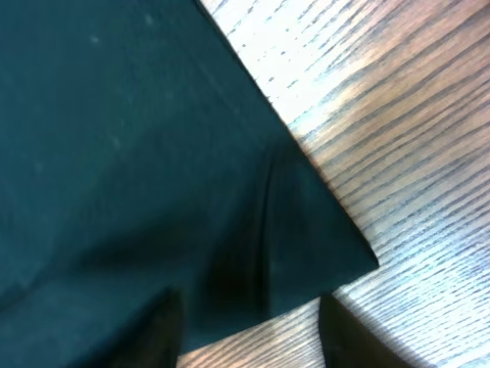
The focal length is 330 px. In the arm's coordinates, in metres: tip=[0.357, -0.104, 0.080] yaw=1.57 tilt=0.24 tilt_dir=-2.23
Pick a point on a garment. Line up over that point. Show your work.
Garment: pixel (126, 187)
Spot straight below the gripper: (282, 201)
Gap right in the picture ≈ -0.098 m
Gap up in the picture ≈ 0.000 m
Picture right, in the arm's axes = (cos(yaw), sin(yaw)) = (cos(1.57), sin(1.57)) = (0.001, 1.000)
Picture up, in the arm's axes = (-sin(yaw), cos(yaw)) = (-1.000, 0.001)
Move = gap right × picture right + gap up × picture up = -0.098 × (0.001, 1.000) + 0.000 × (-1.000, 0.001) = (0.000, -0.098) m
New position = tip + move = (0.357, -0.104) + (0.000, -0.098) = (0.357, -0.202) m
Distance to move = √(0.000² + (-0.098)²) = 0.098 m
Already lined up (within 0.02 m)? 0.098 ≥ 0.02, so no
